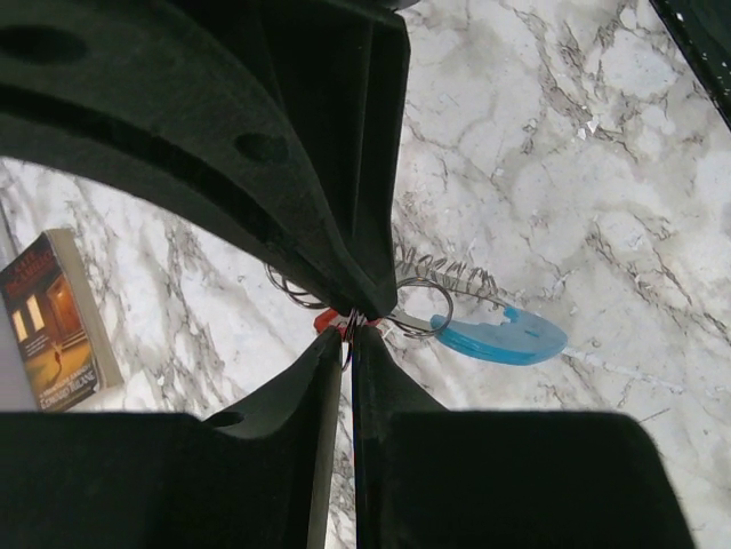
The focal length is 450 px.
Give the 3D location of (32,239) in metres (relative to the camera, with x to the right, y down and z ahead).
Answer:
(-0.424, -0.051, 0.557)

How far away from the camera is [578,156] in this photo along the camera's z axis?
35.1 centimetres

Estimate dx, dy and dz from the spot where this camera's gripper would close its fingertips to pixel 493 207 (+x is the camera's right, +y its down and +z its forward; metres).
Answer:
(0.111, -0.079, 0.223)

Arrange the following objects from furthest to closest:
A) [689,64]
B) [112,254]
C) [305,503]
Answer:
[112,254]
[689,64]
[305,503]

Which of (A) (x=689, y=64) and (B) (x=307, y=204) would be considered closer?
(B) (x=307, y=204)

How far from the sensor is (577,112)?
35.1 cm

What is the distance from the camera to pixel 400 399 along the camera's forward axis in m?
0.085

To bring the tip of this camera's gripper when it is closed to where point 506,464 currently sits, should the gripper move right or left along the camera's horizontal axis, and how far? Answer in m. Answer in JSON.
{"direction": "right", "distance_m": 0.017}

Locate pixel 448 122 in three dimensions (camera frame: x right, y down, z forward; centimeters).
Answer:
(6.8, -13.5, 38.5)

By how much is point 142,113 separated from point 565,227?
1.143 ft

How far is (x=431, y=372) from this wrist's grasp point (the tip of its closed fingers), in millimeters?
255

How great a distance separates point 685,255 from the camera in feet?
1.073

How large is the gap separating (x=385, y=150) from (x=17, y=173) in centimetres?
64.2

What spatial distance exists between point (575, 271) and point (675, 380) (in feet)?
0.349

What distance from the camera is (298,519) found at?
0.070 m

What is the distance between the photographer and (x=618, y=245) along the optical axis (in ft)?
1.121

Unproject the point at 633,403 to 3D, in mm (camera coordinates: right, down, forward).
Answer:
(201, 93, 338)

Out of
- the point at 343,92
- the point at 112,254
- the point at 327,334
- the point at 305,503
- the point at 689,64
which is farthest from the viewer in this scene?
the point at 112,254

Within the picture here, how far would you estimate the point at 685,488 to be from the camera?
326 millimetres

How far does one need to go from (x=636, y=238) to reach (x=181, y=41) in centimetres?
36.6

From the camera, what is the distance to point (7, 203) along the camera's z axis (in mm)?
572

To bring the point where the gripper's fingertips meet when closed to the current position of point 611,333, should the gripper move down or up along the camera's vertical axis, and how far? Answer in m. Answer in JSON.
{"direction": "down", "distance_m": 0.022}

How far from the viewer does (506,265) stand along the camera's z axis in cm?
36.9

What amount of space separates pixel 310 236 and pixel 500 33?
14.07 inches

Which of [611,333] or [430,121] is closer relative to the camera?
[611,333]

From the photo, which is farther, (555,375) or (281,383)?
(555,375)

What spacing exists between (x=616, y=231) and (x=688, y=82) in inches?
4.65
